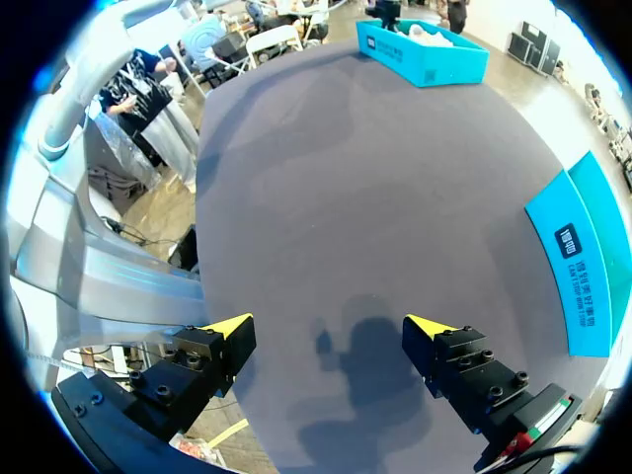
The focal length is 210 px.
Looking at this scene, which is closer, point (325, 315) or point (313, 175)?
point (325, 315)

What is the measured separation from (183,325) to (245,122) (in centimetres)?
70.4

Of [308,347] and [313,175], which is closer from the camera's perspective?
[308,347]

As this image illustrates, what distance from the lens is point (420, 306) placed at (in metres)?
0.270

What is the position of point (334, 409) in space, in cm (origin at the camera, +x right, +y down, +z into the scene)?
(0.6, 25.3, 24.2)

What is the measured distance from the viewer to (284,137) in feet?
1.380

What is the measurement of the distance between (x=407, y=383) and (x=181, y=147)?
1884mm

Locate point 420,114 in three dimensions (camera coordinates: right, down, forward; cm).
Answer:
(20.9, -29.8, 38.1)

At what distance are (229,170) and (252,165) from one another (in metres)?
0.064

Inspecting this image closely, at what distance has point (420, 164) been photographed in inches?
13.39

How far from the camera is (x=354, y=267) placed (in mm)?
306

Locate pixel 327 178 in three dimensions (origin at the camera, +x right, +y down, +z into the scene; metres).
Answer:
(-0.005, -0.117, 0.363)

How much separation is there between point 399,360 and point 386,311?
78 millimetres

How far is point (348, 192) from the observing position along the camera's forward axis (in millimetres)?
347

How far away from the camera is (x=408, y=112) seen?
388 mm

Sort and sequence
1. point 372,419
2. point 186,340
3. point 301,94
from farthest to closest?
point 301,94 → point 372,419 → point 186,340

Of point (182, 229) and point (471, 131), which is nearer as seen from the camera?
point (471, 131)

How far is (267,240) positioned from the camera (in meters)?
0.346

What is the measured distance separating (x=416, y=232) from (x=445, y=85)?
50.5cm

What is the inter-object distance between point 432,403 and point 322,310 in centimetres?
23.4

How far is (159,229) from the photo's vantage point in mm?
1500

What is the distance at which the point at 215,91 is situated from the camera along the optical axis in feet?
2.091

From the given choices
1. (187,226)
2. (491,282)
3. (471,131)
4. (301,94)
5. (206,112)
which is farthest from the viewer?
(187,226)
